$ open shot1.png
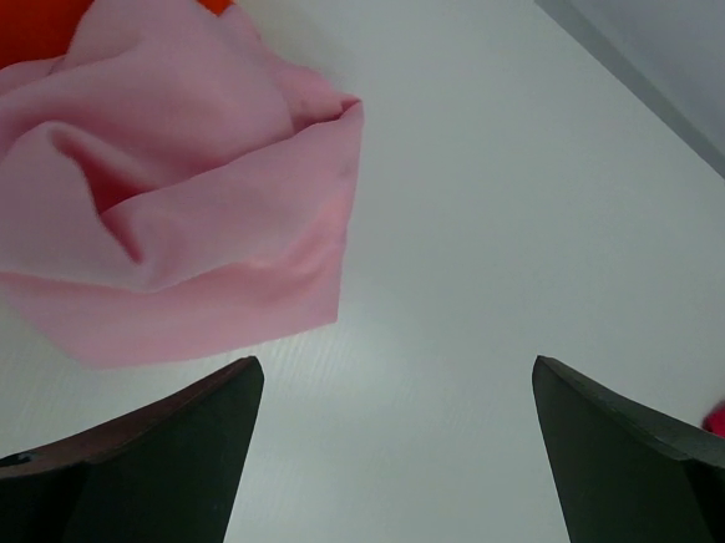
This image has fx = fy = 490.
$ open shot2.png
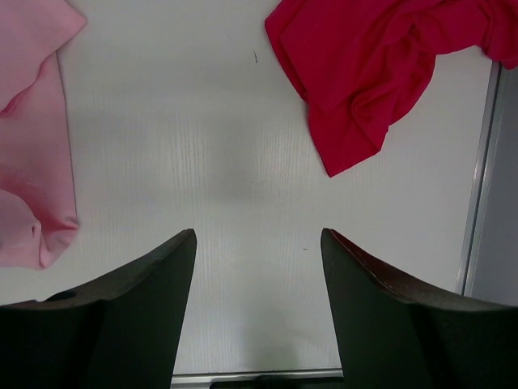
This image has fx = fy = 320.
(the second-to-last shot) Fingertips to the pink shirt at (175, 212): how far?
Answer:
11.4 cm
